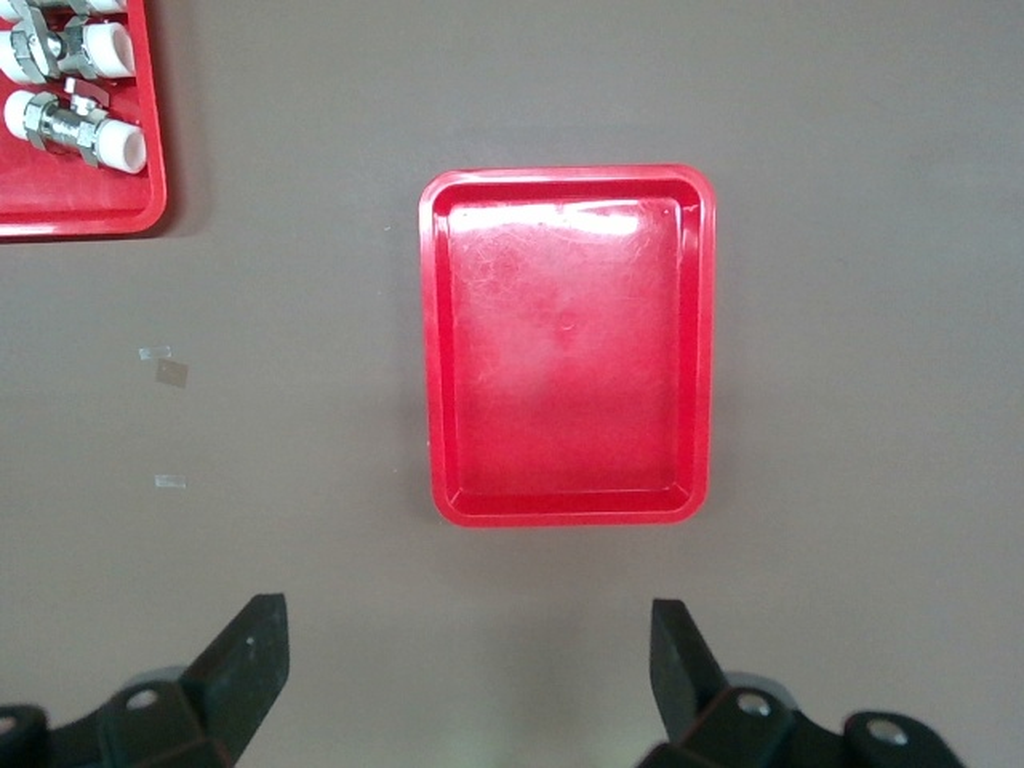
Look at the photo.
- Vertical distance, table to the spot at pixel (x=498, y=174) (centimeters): 2.6
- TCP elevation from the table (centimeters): 44.4
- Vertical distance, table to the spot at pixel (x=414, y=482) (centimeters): 0.0
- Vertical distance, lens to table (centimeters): 59.4
